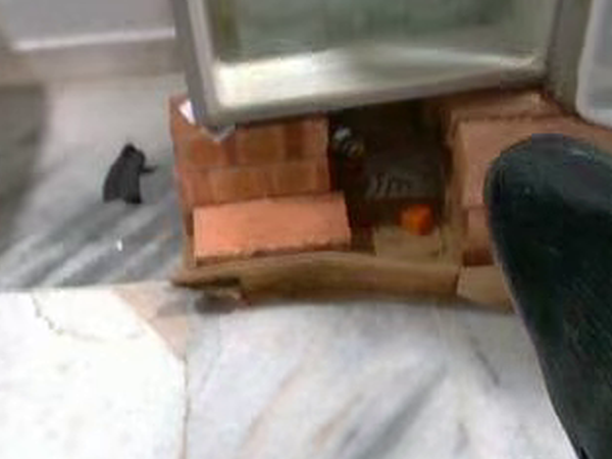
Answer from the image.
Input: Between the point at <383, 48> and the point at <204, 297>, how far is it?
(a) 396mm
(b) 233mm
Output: (a)
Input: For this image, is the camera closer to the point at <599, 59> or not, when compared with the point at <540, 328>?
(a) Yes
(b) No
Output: (b)
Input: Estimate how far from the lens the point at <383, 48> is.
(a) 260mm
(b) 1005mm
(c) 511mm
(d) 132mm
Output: (b)
